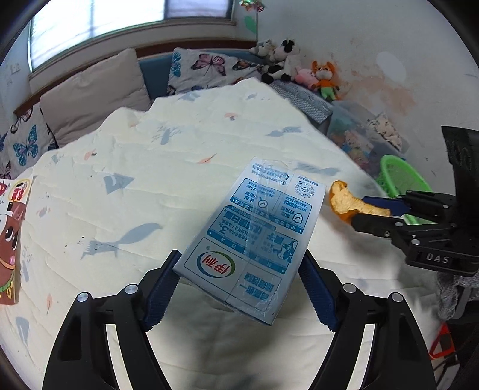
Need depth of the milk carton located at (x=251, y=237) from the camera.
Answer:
4.2 in.
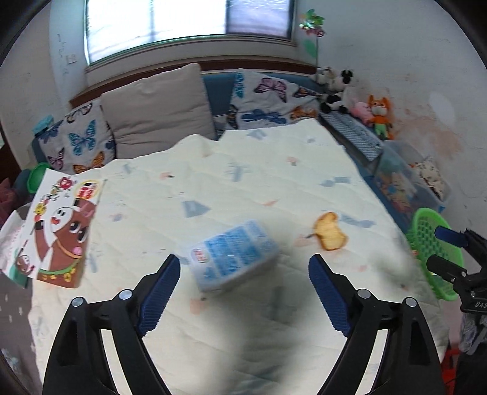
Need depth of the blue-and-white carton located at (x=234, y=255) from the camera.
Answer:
8.5 in.
